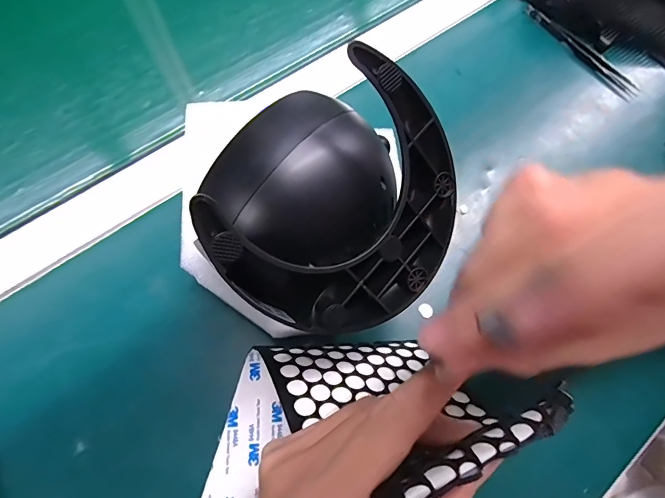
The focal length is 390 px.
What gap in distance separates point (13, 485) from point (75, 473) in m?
0.033

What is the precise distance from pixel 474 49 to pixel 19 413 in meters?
0.459

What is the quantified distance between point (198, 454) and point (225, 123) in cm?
22.3

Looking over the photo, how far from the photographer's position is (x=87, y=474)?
9.72 inches

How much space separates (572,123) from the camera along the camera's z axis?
0.344 m

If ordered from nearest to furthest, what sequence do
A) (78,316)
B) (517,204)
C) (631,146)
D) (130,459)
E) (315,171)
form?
(517,204), (315,171), (130,459), (78,316), (631,146)

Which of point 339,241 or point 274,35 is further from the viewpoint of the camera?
point 274,35

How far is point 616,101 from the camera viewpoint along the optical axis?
352 mm

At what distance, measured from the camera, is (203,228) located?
14.5cm

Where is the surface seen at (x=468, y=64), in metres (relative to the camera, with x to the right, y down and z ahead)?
(0.128, -0.172, 0.362)

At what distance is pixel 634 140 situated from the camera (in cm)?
33.6

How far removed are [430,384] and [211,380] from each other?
205 mm

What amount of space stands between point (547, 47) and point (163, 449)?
1.529 ft

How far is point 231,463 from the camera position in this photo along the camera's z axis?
24.6 centimetres

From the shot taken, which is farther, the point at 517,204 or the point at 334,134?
the point at 334,134

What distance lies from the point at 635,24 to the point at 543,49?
8.8cm

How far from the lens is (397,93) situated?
0.549 ft

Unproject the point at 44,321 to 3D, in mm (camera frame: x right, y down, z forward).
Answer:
(-194, 49, 277)

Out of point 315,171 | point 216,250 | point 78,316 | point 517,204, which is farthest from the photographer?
point 78,316

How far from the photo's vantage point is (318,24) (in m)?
0.373

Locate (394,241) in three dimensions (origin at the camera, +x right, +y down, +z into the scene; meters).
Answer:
(0.029, -0.003, 0.180)

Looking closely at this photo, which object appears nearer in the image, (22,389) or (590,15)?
(22,389)

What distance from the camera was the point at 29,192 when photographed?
31.5 centimetres
